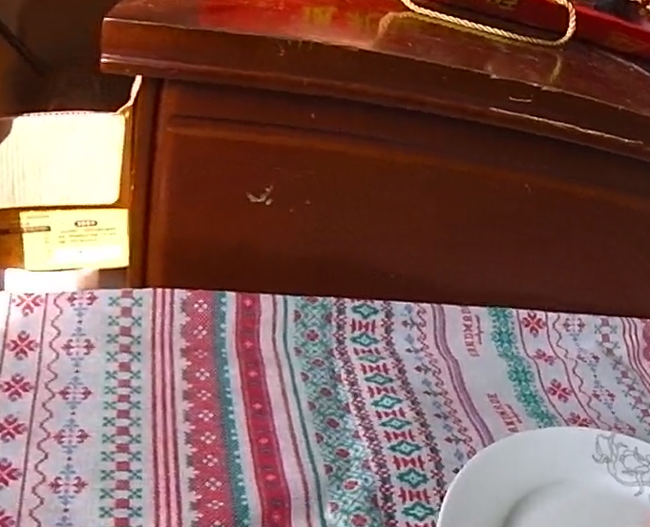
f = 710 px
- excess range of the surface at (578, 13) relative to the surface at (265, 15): 14.7 centimetres.
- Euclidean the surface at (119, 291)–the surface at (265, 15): 17.8 centimetres.
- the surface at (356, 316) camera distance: 42.3 centimetres.
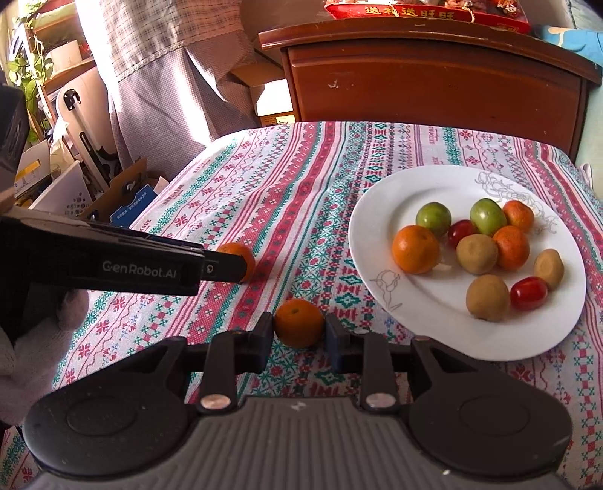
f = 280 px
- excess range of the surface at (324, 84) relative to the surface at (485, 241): 19.3 centimetres.
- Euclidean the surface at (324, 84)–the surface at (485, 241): 31.6 centimetres.
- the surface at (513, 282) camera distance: 15.5 centimetres.
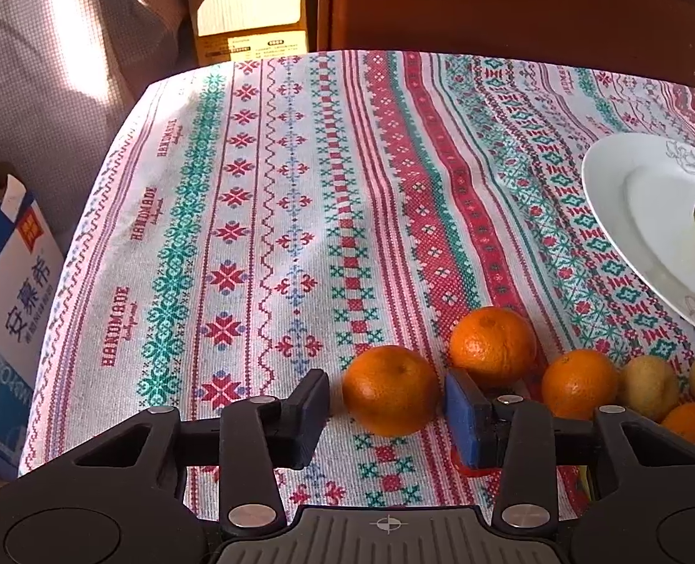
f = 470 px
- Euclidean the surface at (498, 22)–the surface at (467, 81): 6.9 centimetres.
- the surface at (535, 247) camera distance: 22.4 centimetres.
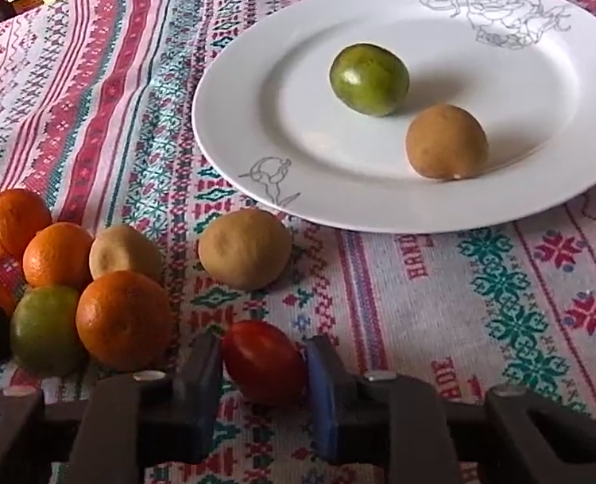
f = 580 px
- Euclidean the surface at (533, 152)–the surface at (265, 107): 12.2 centimetres.
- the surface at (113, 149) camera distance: 28.0 centimetres.
